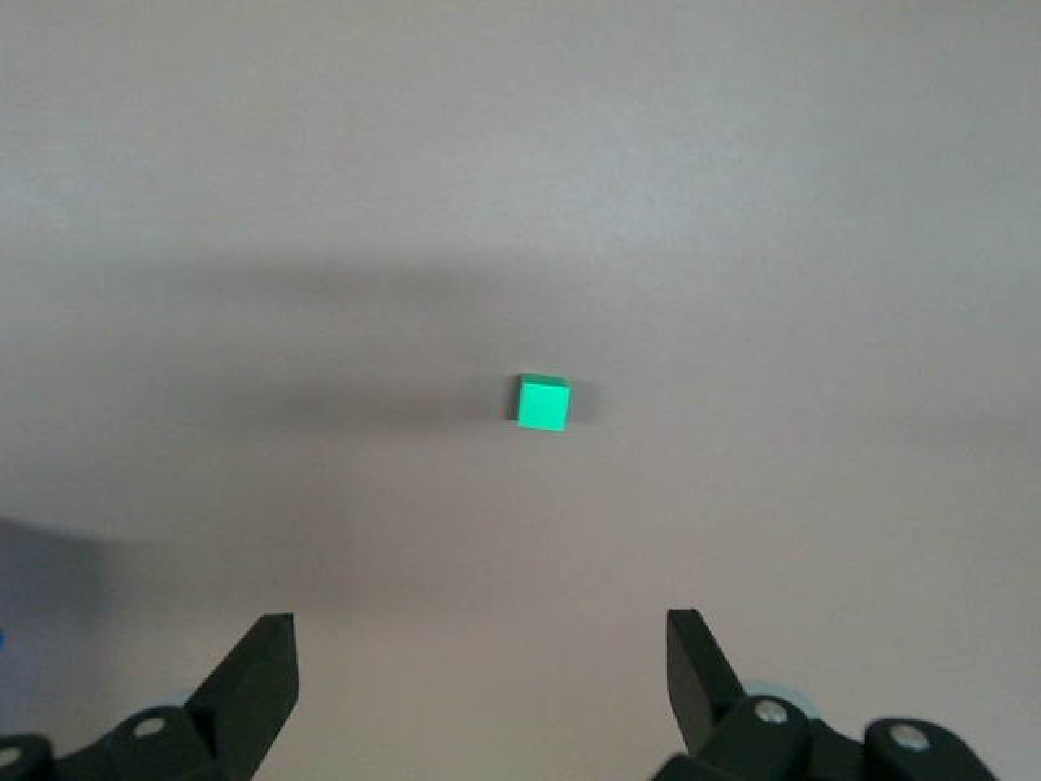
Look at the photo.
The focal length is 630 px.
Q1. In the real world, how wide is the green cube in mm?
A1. Probably around 36 millimeters.

